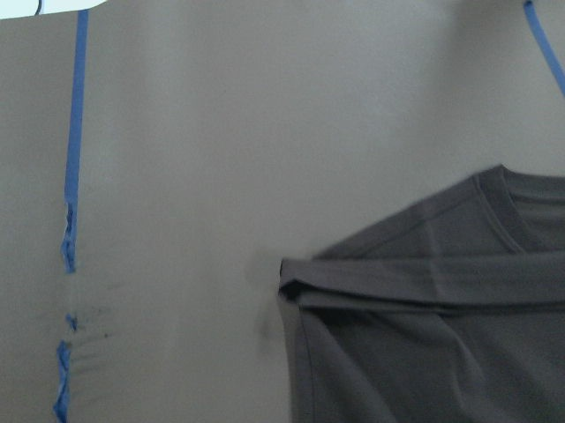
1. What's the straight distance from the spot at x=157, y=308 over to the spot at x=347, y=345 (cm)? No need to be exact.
approx 13 cm
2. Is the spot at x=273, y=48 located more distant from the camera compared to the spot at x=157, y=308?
yep
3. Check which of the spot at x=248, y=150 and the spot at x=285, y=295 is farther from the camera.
The spot at x=248, y=150 is further away.
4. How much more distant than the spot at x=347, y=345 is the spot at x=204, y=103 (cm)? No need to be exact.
Looks like 7 cm.
